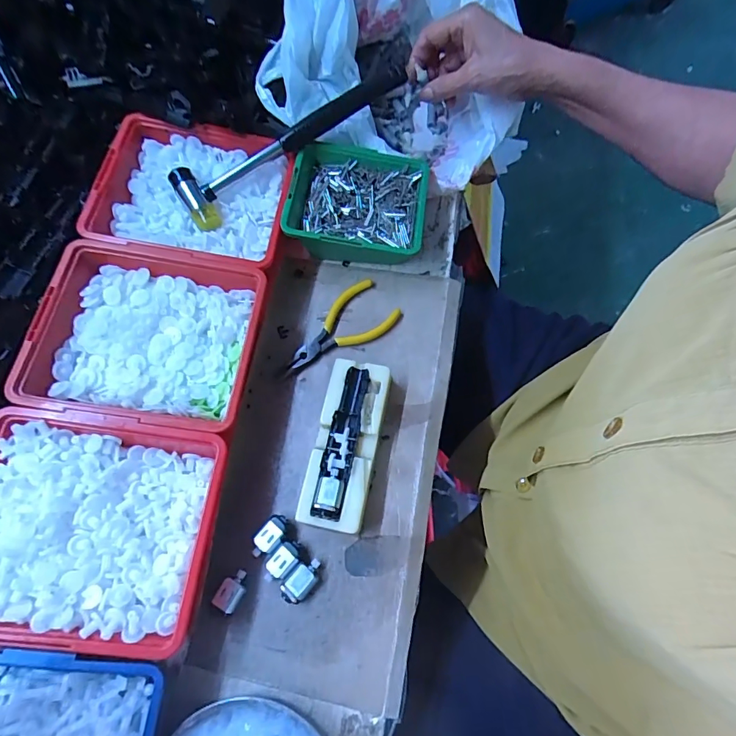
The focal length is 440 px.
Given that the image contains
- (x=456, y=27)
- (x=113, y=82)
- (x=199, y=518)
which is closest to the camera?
(x=199, y=518)

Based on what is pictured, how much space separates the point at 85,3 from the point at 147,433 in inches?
17.49

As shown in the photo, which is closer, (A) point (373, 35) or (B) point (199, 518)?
(B) point (199, 518)

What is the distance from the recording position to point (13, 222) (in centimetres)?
38.4

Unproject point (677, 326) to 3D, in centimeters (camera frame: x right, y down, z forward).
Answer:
(15.2, -2.0, 21.7)

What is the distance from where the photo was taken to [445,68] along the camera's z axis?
1.429 feet

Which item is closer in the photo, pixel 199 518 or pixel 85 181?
pixel 199 518

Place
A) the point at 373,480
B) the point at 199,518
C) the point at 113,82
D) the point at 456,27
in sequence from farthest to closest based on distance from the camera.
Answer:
the point at 113,82 > the point at 456,27 > the point at 373,480 > the point at 199,518

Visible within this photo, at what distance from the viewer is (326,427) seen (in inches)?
14.07

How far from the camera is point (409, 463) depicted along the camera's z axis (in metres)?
0.365

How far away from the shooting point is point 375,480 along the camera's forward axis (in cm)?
36.4

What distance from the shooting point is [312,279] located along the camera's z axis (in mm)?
439

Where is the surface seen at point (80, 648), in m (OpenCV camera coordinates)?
(-0.178, 0.174, 0.274)

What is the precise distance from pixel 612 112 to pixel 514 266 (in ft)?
2.705

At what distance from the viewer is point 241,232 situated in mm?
418

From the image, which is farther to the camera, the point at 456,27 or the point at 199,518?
the point at 456,27

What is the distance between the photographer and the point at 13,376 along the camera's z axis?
0.328 meters

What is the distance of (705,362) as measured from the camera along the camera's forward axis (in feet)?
0.648

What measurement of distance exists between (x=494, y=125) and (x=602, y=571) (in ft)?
1.325

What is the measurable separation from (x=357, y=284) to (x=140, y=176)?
23.2 centimetres

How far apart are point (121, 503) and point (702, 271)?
382mm

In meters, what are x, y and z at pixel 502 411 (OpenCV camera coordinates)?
(0.137, 0.045, 0.450)

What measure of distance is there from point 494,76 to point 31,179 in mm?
423
